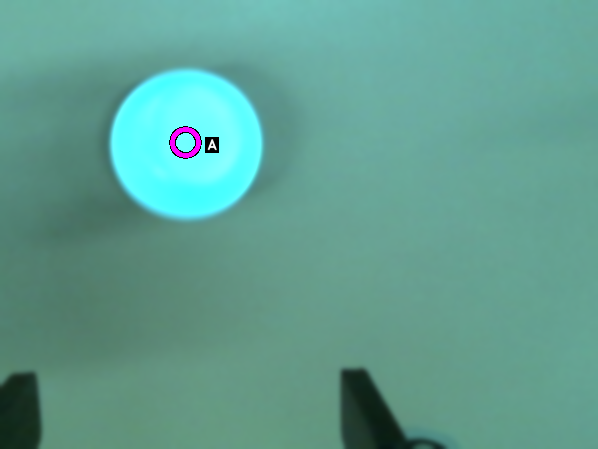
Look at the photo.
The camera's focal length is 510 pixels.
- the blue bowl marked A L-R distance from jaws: 0.8 in left.
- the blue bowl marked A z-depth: 17.8 in.
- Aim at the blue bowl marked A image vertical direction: Up.
